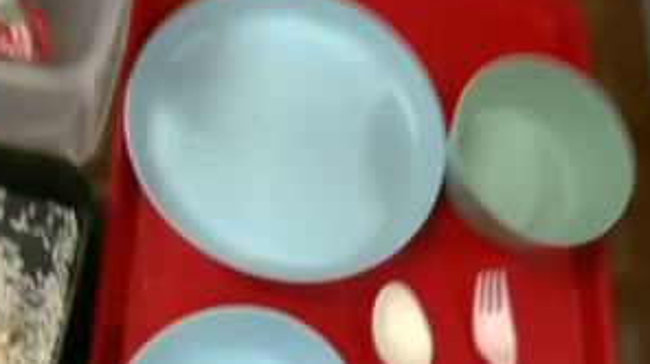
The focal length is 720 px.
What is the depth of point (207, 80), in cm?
41.5
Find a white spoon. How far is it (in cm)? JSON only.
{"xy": [398, 319], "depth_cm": 39.9}
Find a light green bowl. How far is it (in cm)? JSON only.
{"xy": [541, 161], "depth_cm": 46.5}
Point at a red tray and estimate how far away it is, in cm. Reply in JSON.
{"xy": [473, 7], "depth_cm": 48.9}
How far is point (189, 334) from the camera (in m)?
0.339
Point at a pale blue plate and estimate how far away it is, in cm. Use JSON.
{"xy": [282, 106], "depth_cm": 42.5}
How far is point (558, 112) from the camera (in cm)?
45.8
